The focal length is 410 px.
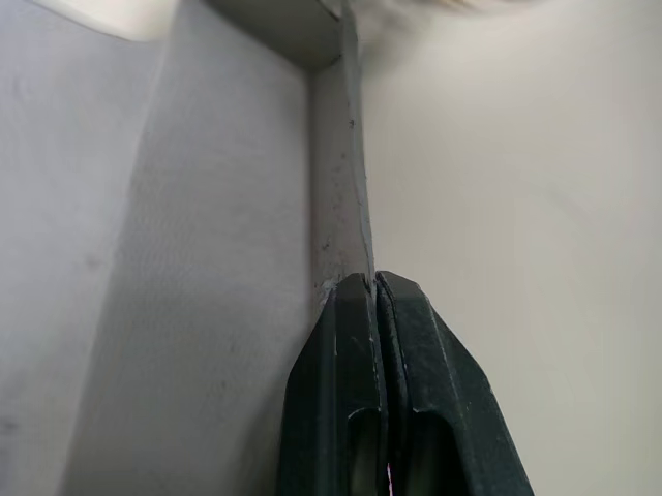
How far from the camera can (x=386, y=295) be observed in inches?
3.06

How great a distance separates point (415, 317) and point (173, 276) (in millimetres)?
56

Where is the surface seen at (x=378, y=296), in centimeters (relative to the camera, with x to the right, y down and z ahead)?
(0.9, 0.9, 8.0)

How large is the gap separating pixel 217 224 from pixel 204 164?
0.018m

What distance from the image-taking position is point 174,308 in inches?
3.53

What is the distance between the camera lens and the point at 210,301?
0.307ft

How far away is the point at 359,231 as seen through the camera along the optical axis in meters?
0.100

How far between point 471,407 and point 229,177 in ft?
0.273

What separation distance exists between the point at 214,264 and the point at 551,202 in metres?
0.105

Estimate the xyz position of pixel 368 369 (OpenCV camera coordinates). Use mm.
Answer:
(6, 18, 62)

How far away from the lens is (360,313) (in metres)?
0.073

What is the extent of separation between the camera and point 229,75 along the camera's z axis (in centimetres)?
12.6

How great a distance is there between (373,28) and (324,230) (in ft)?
0.310

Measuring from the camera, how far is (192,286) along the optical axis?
0.307 ft

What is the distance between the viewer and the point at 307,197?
118 millimetres

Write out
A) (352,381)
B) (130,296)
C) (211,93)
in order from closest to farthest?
(352,381)
(130,296)
(211,93)

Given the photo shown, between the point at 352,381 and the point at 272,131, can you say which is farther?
the point at 272,131

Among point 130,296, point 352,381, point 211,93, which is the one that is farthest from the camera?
point 211,93

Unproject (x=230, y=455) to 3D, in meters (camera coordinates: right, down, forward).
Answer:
(-0.020, 0.041, 0.080)

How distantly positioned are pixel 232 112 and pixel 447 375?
3.81 inches

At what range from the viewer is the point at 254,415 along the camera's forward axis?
8.4cm

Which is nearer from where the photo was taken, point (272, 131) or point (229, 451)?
point (229, 451)

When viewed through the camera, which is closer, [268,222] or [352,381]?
[352,381]
